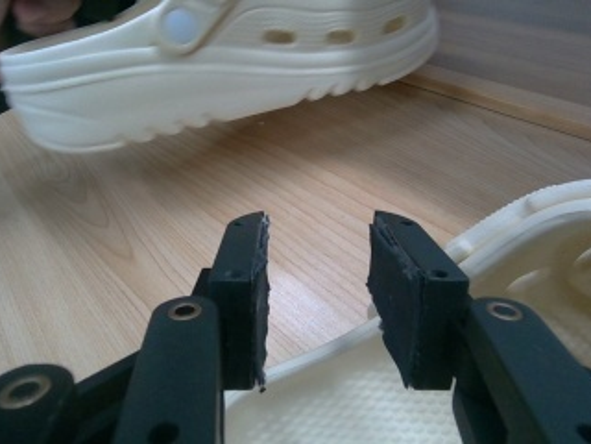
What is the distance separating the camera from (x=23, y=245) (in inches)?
10.66

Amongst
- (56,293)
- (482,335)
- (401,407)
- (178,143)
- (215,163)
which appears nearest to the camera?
(482,335)

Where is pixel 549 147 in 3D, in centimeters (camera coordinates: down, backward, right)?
(-4.7, -25.4, 15.9)

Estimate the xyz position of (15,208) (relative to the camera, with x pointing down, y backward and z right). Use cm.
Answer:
(-1.1, -30.0, -21.4)

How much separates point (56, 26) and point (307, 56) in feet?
0.481

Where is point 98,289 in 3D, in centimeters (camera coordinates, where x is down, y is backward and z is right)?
(4.0, -23.3, -11.6)

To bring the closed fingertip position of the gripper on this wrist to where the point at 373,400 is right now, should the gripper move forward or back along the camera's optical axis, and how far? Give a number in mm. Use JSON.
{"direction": "forward", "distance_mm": 50}

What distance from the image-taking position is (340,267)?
8.57 inches

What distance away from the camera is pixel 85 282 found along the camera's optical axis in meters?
0.238

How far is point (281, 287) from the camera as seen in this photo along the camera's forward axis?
0.215 meters

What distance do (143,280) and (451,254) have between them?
0.180 metres

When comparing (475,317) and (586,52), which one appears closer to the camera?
(475,317)

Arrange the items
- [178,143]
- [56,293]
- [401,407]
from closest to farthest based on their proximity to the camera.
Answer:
[401,407] < [56,293] < [178,143]

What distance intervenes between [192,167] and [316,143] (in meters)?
0.093

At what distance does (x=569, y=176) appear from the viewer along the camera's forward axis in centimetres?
23.5

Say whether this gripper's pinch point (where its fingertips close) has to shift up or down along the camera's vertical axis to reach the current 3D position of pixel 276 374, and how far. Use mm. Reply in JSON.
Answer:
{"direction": "down", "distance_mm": 47}

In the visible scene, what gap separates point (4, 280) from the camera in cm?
25.0

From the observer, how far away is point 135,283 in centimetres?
23.2

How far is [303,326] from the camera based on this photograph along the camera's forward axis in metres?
0.198

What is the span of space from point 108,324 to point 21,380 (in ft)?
0.576

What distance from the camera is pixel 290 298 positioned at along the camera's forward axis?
0.688 ft

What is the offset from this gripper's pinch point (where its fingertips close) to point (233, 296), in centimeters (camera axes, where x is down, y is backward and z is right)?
(0.8, 3.8, -1.8)

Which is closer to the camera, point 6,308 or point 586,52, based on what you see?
point 6,308

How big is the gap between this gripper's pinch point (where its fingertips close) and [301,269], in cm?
11.0

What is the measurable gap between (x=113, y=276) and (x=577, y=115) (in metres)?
0.304

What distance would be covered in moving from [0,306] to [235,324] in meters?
0.234
